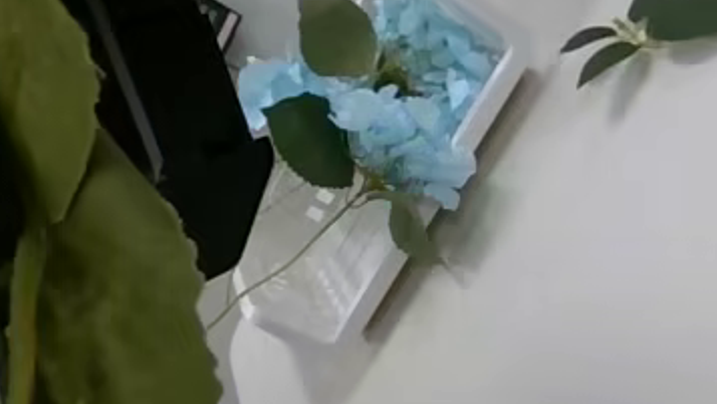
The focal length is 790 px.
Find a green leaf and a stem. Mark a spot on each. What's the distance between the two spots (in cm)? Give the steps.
Green leaf: at (306, 133), depth: about 69.8 cm
Stem: at (360, 195), depth: about 76.0 cm
Gap in the image plane: about 7.6 cm
Depth gap = 76.0 - 69.8 = 6.2 cm
Total distance = sqrt(gap in the image plane^2 + depth gap^2) = sqrt(7.6^2 + 6.2^2) = 9.8 cm
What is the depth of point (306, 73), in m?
0.831
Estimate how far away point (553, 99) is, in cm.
67.8
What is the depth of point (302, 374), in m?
0.893
